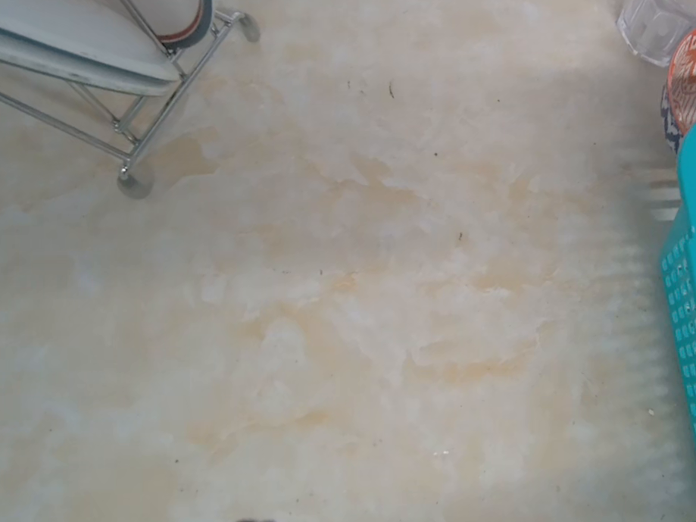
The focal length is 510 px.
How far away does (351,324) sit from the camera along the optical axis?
1.008 feet

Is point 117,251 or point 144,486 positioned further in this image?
point 117,251

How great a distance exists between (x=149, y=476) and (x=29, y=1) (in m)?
0.206

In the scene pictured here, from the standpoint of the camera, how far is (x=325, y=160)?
334 mm

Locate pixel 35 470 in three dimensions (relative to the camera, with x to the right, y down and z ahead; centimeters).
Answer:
(-14.4, 9.5, 30.7)

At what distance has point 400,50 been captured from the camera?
350 mm

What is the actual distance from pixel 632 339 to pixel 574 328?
0.038m

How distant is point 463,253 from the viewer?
31.1 centimetres

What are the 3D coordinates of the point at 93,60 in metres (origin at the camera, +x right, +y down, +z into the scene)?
(-0.087, -0.069, 0.217)

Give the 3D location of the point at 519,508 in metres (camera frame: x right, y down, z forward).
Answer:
(0.096, 0.129, 0.272)

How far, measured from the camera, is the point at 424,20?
35.5 cm

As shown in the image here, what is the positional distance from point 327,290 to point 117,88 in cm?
13.9

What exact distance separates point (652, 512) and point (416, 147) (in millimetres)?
252

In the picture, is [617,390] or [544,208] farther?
[544,208]

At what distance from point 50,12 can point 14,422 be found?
0.643 feet

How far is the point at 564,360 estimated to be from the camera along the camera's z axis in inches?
11.33

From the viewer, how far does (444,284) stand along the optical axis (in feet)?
1.008

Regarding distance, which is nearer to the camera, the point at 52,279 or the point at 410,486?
the point at 410,486

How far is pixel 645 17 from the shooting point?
11.97 inches

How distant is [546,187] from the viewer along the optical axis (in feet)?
1.035

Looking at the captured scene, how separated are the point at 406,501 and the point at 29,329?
0.214 m
